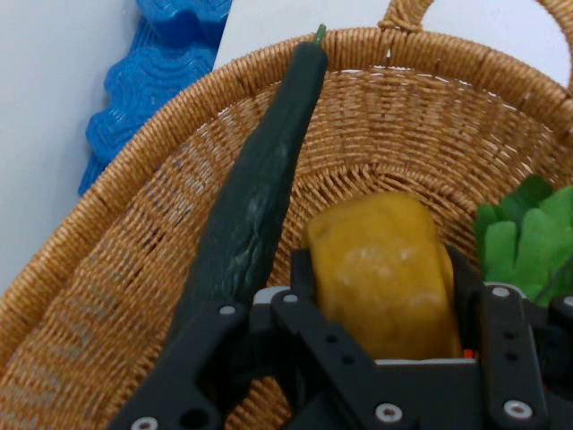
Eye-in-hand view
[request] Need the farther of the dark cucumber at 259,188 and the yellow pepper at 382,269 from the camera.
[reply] dark cucumber
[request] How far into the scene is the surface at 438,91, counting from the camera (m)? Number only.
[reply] 0.291
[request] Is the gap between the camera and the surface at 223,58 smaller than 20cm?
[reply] Nope.
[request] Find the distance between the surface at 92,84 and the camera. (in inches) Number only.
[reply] 20.3
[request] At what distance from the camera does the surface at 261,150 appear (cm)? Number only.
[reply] 24.9
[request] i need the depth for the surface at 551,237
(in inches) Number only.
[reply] 8.9
